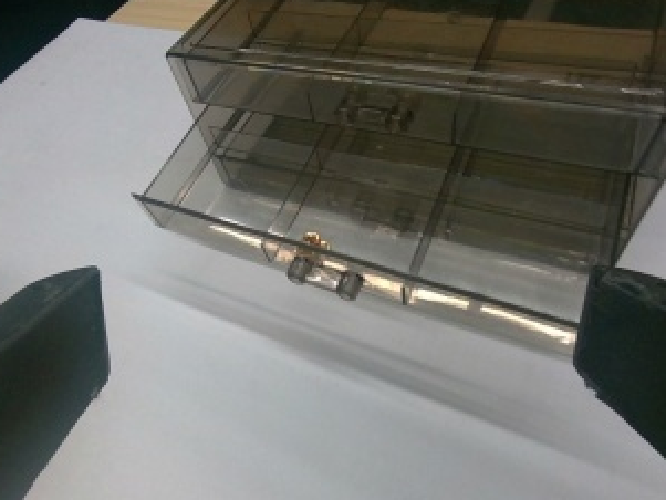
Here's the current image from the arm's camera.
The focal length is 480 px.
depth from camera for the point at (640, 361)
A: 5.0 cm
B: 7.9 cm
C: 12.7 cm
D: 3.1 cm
B
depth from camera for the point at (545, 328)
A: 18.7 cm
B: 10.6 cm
A
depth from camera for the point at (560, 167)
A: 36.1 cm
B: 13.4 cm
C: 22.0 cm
C
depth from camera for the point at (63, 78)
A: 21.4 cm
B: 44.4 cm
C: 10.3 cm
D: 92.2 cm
B
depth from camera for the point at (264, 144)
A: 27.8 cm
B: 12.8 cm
A
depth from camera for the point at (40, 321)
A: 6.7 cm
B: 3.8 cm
A
